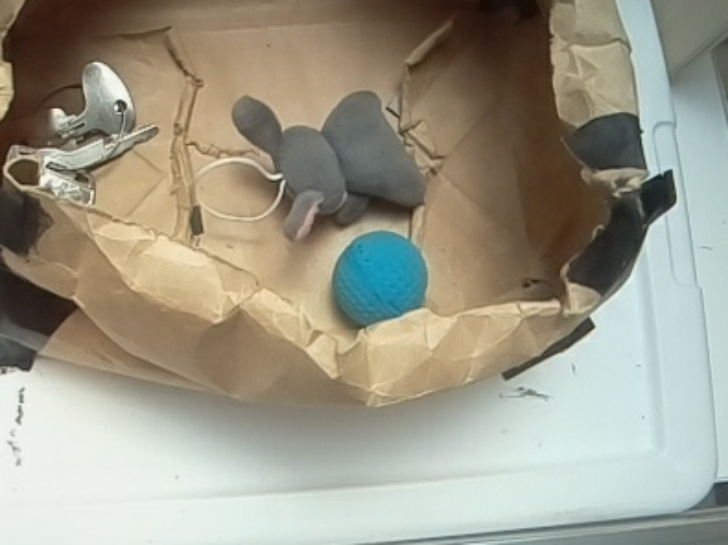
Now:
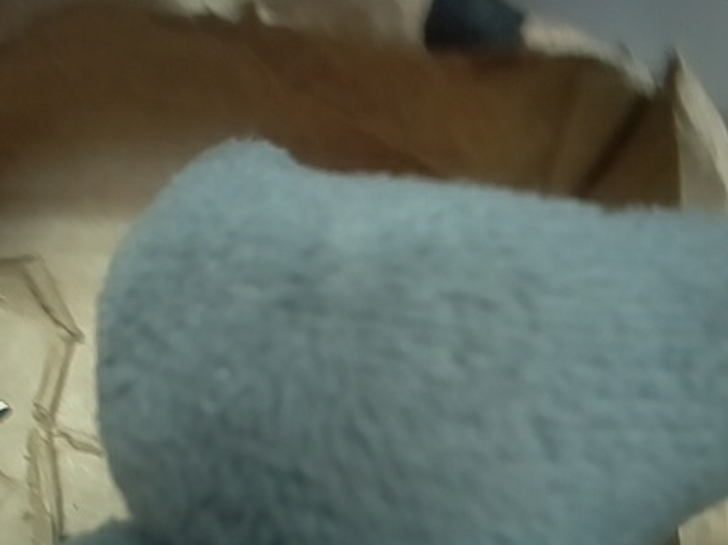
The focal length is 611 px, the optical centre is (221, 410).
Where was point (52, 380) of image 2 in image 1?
[184, 109]
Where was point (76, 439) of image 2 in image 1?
[202, 147]
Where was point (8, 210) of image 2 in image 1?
[151, 3]
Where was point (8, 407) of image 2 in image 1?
[157, 127]
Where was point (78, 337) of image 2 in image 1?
[200, 83]
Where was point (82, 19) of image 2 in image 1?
out of view
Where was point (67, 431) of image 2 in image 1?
[195, 142]
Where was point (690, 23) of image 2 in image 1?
out of view
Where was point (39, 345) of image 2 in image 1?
[175, 87]
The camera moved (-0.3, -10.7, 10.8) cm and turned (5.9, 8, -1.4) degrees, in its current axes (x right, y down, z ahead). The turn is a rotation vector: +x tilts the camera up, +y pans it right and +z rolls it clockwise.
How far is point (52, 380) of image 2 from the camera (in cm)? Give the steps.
Same point in image 1: (184, 109)
Lens distortion: small
Without the rotation = (184, 109) rotated by (-5.9, -8, 1.4) degrees = (107, 178)
Parallax in y = 178 - 380 = -202 px
Pixels from centre = 178 - 410 = -232 px
Depth = (focal length · move down - pixels from centre · move ahead) / parallax = (611 · (-10.7) - (-232) · 10.8) / (-202) = (-6537.7 - (-2505.6)) / (-202) = -4032.1 / (-202) = 20.0 cm
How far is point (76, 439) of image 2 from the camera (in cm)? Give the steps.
Same point in image 1: (202, 147)
Lens distortion: small
Without the rotation = (202, 147) rotated by (-5.9, -8, 1.4) degrees = (124, 214)
Parallax in y = 214 - 439 = -225 px
Pixels from centre = 214 - 410 = -196 px
Depth = (focal length · move down - pixels from centre · move ahead) / parallax = (611 · (-10.7) - (-196) · 10.8) / (-225) = (-6537.7 - (-2116.8)) / (-225) = -4420.9 / (-225) = 19.6 cm
